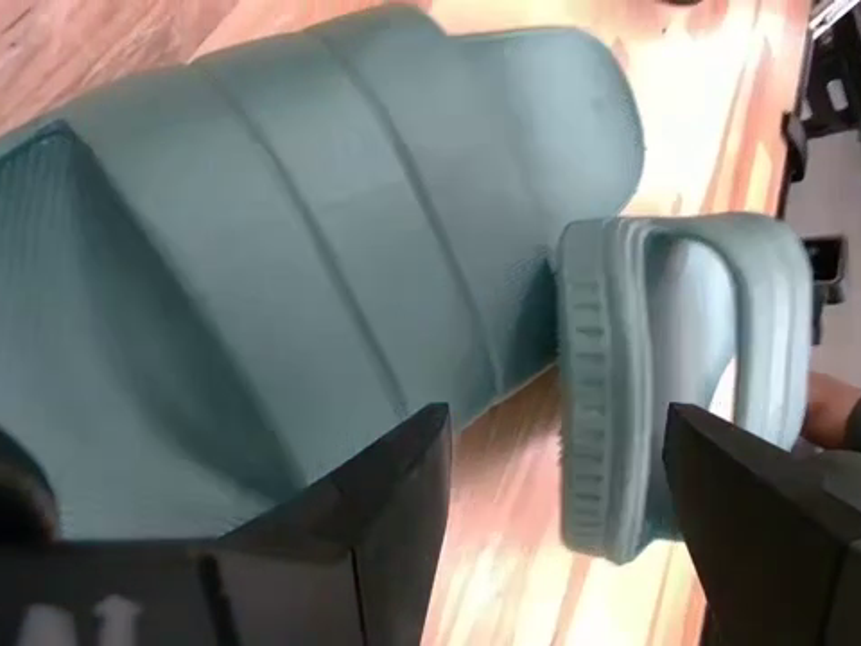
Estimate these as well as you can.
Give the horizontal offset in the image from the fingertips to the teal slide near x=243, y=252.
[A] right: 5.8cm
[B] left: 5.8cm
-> [B] left: 5.8cm
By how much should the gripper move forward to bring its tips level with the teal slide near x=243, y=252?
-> 0.6cm.
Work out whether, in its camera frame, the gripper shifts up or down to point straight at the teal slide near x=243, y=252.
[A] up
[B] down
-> [A] up
